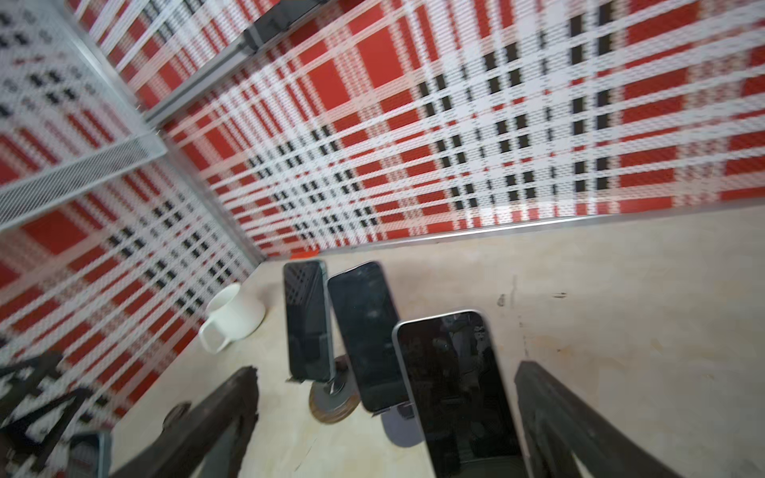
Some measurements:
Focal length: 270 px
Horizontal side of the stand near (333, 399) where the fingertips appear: right
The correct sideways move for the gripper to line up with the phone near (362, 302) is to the left.
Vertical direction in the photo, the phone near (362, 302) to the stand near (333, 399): down.
